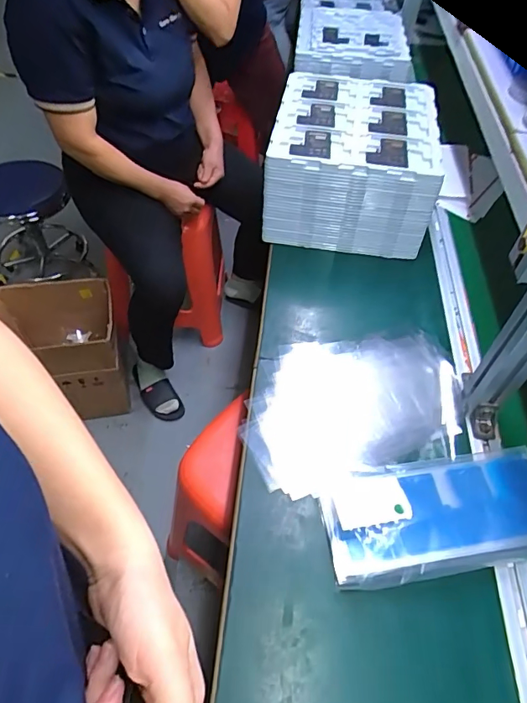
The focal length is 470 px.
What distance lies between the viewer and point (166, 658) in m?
0.245

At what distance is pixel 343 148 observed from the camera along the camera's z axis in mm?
758

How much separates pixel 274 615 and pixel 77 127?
1.010 metres

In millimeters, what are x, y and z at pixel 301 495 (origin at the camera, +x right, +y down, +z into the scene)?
(47, 177, 580)

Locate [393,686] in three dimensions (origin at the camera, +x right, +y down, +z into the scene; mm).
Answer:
(125, 322, 454)

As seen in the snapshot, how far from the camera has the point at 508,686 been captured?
0.463 m

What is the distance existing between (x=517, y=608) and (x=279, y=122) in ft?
2.575

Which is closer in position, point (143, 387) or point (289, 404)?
point (289, 404)

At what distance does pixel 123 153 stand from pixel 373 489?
0.940 m

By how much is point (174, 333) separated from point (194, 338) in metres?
0.071

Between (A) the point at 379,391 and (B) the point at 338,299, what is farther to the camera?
(B) the point at 338,299

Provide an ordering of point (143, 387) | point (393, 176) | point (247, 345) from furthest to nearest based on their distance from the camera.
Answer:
point (247, 345), point (143, 387), point (393, 176)

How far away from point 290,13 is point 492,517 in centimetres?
190.6

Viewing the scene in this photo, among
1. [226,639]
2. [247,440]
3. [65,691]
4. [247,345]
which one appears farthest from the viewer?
[247,345]

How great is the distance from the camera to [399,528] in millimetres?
506

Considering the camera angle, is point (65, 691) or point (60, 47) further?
point (60, 47)

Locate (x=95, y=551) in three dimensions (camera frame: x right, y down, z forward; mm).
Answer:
(-104, 123, 291)

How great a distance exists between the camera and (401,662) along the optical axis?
0.465m

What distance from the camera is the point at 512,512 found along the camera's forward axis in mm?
531

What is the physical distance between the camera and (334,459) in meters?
0.601

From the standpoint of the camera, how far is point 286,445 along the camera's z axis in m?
0.618

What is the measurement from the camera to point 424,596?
0.496 m

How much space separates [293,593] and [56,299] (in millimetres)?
1112
